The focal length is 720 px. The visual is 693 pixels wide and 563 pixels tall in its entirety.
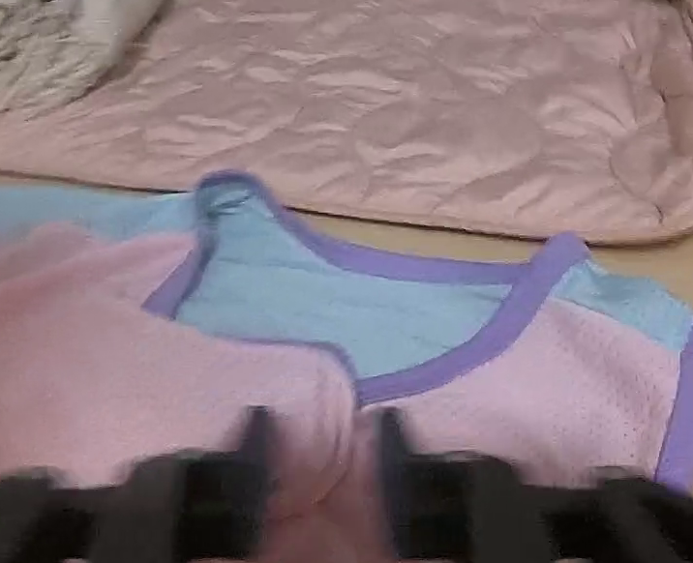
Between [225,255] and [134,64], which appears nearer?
[225,255]

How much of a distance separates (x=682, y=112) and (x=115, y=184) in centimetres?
26.8

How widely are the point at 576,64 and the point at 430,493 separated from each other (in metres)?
0.354

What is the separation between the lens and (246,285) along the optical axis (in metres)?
0.255

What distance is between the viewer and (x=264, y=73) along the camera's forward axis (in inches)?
16.17

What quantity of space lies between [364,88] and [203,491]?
0.319 meters

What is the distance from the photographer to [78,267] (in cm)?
26.2

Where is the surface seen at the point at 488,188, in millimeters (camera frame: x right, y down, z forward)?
(57, -37, 286)

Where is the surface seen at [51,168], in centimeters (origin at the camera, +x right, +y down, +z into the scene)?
(-14.9, -5.6, 34.1)

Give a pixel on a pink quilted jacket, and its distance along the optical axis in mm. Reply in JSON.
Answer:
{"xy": [424, 67], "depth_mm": 402}

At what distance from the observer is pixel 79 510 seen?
0.261 ft

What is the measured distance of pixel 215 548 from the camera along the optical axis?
0.088m

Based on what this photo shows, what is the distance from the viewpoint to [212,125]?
355 mm

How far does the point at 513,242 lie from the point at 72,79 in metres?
0.283

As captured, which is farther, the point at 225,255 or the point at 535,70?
the point at 535,70

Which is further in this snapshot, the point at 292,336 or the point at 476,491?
the point at 292,336

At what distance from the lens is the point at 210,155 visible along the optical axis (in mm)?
333

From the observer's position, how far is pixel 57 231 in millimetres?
290
